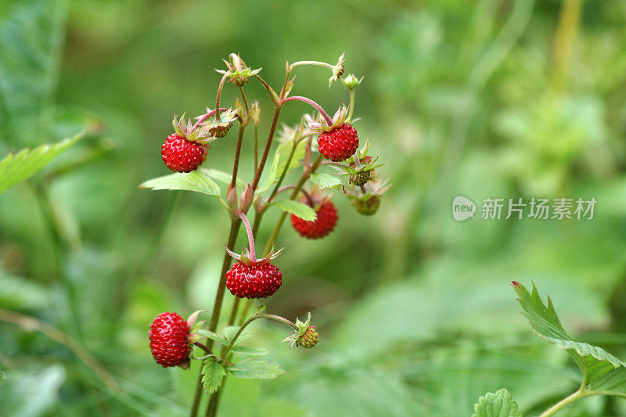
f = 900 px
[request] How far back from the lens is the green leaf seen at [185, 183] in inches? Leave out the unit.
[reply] 7.5
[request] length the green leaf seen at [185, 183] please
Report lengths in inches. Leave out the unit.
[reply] 0.7
